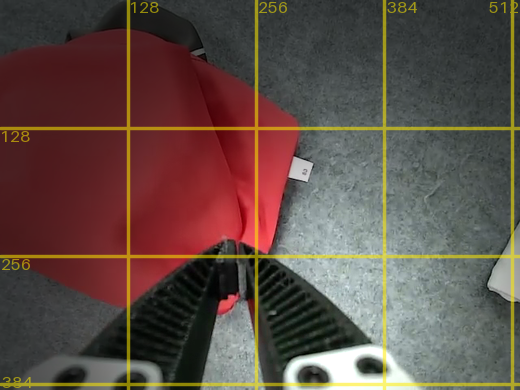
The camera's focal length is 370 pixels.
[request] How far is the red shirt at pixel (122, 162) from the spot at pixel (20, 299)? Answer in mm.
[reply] Estimated: 175 mm.
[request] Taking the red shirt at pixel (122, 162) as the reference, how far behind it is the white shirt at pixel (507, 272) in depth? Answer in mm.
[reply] Estimated 72 mm.
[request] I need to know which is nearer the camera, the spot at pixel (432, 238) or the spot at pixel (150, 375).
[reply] The spot at pixel (150, 375), it seems.
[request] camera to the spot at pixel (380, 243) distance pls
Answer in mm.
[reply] I'd estimate 285 mm.
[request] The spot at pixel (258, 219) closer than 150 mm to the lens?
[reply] no
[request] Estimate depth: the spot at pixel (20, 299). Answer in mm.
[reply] Somewhere near 290 mm.
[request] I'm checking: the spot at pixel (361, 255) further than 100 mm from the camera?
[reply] yes
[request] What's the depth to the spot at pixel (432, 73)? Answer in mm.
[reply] Approximately 284 mm.
